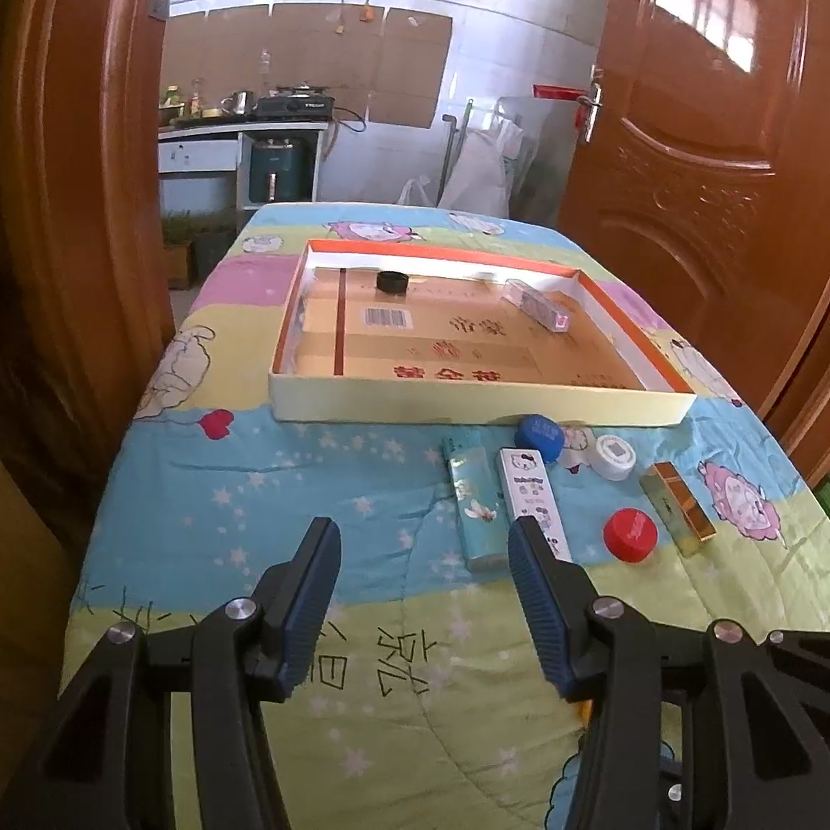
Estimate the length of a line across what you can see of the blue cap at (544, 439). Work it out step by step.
Actual span ≈ 3.1 cm
Edges: (518, 424), (562, 450)
Span in the image = sqrt((562 - 518)^2 + (450 - 424)^2) = 51 px
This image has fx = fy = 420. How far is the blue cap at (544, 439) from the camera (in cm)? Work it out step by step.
Distance = focal length * actual span / span in the image = 420 * 3.1 / 51 = 25.5 cm
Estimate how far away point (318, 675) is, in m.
0.135
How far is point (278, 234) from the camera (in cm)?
47.5
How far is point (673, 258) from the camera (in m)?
0.716
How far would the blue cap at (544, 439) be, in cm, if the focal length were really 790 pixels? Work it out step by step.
Distance = focal length * actual span / span in the image = 790 * 3.1 / 51 = 48.0 cm
